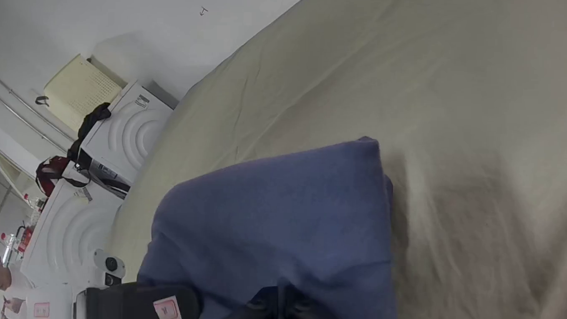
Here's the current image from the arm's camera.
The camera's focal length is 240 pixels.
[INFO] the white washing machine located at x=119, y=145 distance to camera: 103 cm
